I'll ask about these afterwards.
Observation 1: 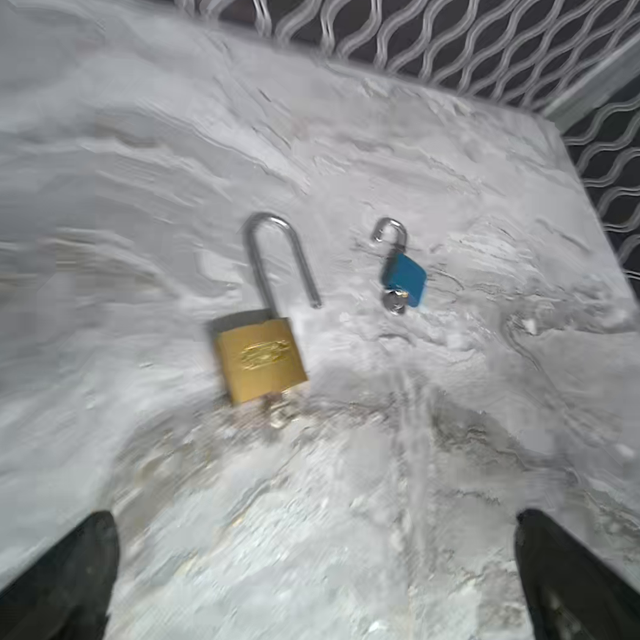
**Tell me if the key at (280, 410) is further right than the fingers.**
no

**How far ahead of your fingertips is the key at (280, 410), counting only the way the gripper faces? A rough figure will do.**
about 16 centimetres

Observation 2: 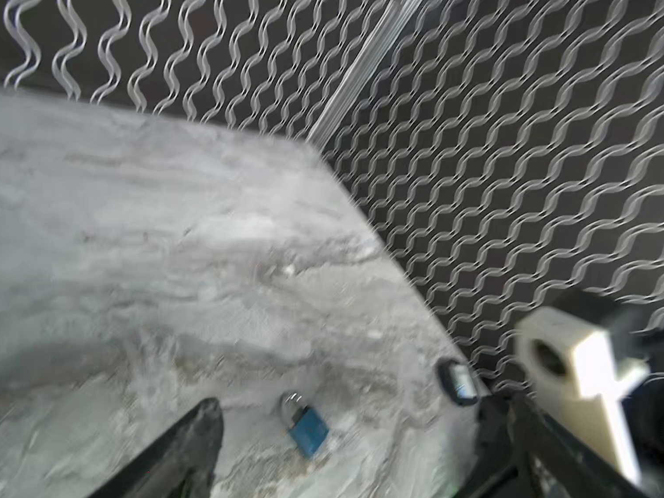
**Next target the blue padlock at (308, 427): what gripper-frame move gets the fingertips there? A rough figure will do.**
6 centimetres to the left, 23 centimetres down, 15 centimetres forward

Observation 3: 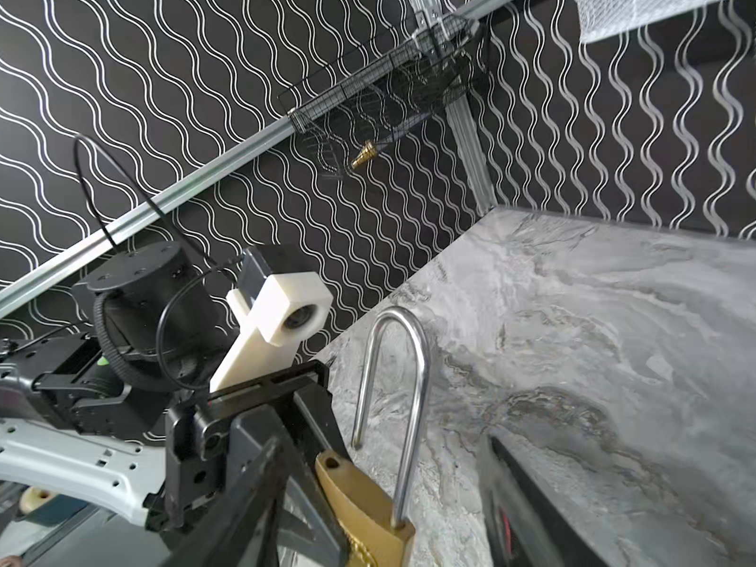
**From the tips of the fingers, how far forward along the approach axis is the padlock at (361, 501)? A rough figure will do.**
about 2 centimetres

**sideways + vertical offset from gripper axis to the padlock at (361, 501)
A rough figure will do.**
1 centimetre to the left, 6 centimetres down

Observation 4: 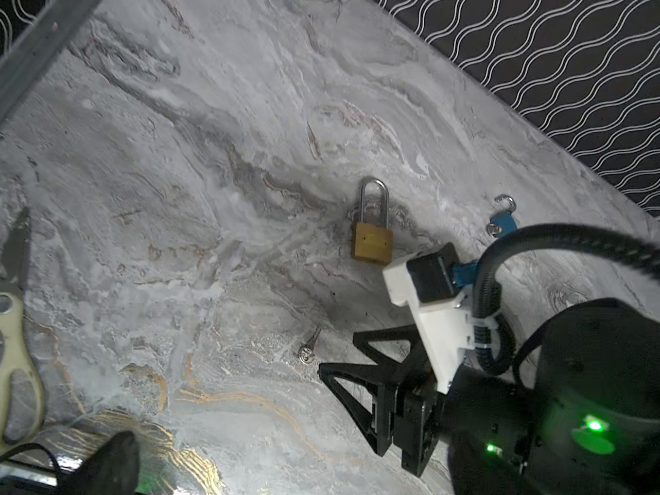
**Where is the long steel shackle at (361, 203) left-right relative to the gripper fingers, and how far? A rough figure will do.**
10 centimetres to the right

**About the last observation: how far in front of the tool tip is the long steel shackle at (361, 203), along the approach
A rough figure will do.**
about 37 centimetres

